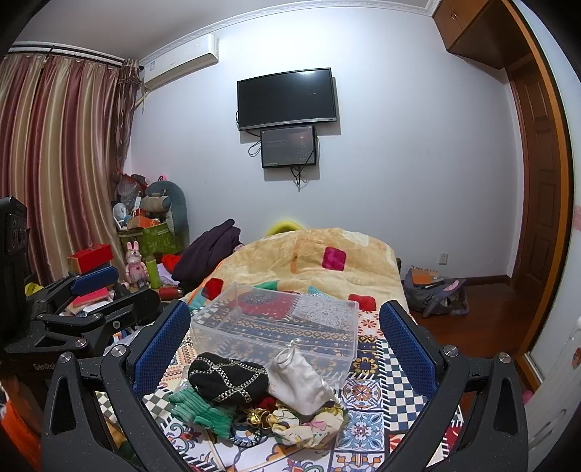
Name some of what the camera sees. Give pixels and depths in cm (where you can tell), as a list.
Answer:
- white drawstring pouch (301, 379): 21.3 cm
- bag (436, 294): 116.2 cm
- clear plastic bin (276, 323)
- floral fabric (309, 427): 17.4 cm

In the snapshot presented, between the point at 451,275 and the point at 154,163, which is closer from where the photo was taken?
the point at 451,275

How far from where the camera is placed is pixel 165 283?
108.5cm

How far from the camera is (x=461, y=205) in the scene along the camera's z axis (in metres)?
1.344

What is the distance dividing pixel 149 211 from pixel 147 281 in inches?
35.21

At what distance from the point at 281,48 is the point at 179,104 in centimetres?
104.7

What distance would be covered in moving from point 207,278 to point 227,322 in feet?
1.531

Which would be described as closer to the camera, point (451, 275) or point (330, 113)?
point (330, 113)

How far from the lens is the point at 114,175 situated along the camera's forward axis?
170.2 cm

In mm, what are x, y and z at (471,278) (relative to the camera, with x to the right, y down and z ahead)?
(1654, 333, 1446)

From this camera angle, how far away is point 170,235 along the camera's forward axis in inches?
69.16

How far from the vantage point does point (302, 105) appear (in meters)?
1.377

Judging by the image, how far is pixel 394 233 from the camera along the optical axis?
5.086 feet

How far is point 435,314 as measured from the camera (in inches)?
47.50

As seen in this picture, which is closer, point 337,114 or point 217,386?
point 217,386

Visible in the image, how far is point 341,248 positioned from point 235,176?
1189 millimetres

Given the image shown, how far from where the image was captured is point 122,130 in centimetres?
165.6

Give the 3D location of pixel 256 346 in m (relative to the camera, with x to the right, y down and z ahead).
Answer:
(-0.039, 0.147, 0.288)
